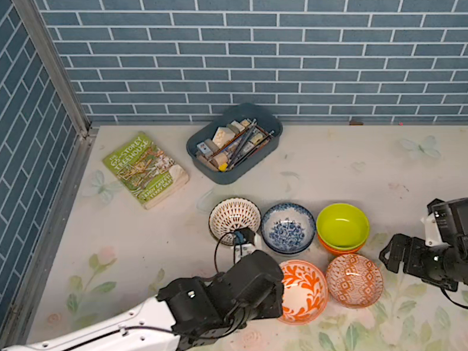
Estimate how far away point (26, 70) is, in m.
1.005
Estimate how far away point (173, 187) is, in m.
1.076
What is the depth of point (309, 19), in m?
1.013
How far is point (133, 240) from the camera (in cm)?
101.2
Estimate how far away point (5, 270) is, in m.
0.914
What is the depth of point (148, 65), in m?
1.112
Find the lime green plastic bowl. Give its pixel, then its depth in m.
(342, 227), 0.985 m
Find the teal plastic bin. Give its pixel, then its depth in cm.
(243, 140), 116.0 cm
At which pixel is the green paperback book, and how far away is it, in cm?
(150, 176), 107.7 cm
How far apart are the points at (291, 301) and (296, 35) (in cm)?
61.3
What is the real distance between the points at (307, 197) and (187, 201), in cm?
29.5
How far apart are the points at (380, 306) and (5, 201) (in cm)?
81.4
